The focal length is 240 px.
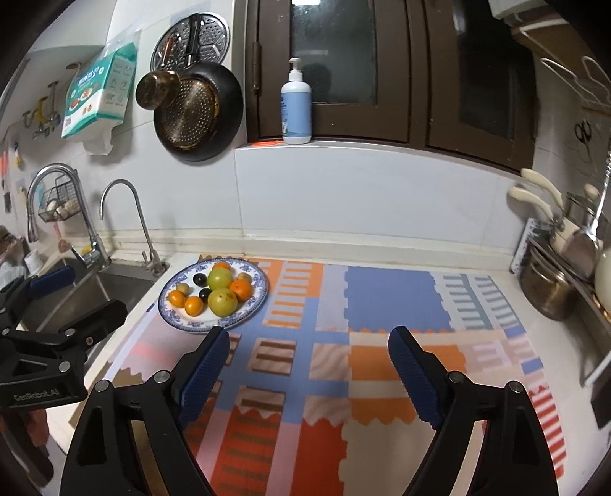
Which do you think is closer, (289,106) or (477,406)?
(477,406)

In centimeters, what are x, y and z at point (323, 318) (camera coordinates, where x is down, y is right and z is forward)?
(9.1, 2.4, 37.9)

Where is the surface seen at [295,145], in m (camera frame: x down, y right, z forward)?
(-0.233, -0.027, 0.426)

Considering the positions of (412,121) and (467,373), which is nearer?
(467,373)

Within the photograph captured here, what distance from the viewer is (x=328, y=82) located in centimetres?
40.1

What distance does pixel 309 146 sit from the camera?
416mm

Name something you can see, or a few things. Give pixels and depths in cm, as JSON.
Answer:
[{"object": "blue-and-white patterned plate", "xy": [256, 301], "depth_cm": 39.5}]

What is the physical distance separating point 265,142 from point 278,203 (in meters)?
0.140

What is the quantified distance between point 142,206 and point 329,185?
1.673ft

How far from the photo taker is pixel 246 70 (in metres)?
0.375

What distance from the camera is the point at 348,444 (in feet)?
0.665

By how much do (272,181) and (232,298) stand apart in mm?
252

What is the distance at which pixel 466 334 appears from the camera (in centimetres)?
32.6

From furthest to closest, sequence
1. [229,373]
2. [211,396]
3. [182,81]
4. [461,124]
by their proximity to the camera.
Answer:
[461,124] → [182,81] → [229,373] → [211,396]

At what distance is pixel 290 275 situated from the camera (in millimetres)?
474

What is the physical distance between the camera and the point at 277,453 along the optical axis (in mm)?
194

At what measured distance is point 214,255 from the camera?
53.1 centimetres

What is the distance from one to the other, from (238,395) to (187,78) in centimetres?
55.0
